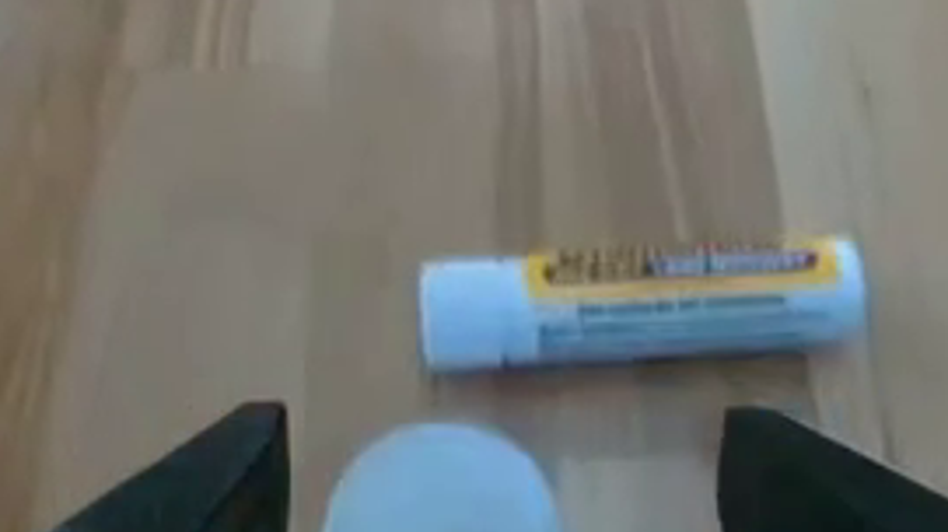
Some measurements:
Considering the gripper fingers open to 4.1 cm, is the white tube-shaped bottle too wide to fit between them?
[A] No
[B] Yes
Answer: [A]
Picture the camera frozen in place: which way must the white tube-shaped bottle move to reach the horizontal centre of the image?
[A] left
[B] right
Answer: [A]
